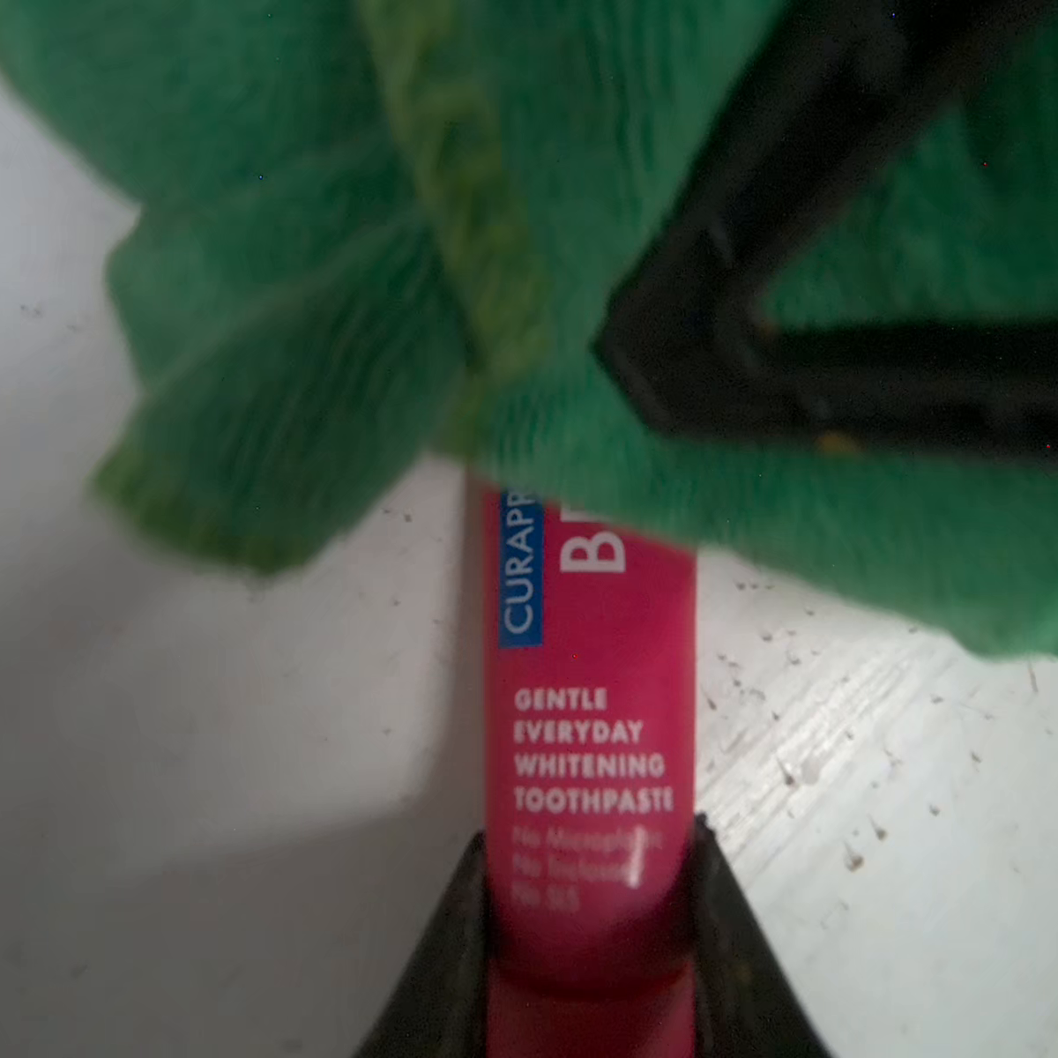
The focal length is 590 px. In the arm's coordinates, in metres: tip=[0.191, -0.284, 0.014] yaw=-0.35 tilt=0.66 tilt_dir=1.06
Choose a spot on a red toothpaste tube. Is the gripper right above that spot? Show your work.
Red toothpaste tube: at (590, 715)
Where the gripper would land: (582, 854)
Error right in the image ≈ -0.001 m
Error up in the image ≈ 0.022 m
Image right, in the arm's axes = (cos(yaw), sin(yaw)) = (cos(-0.35), sin(-0.35)) = (0.939, -0.343)
Image up, in the arm's axes = (-sin(yaw), cos(yaw)) = (0.343, 0.939)
Move = error right · image right + error up · image up = -0.001 · (0.939, -0.343) + 0.022 · (0.343, 0.939) = (0.007, 0.021) m
Goal = tip + move = (0.191, -0.284) + (0.007, 0.021) = (0.198, -0.263) m
Length of the move = √(0.007² + 0.021²) = 0.022 m
Lined up (within 0.02 m)? 0.022 ≥ 0.02, so no
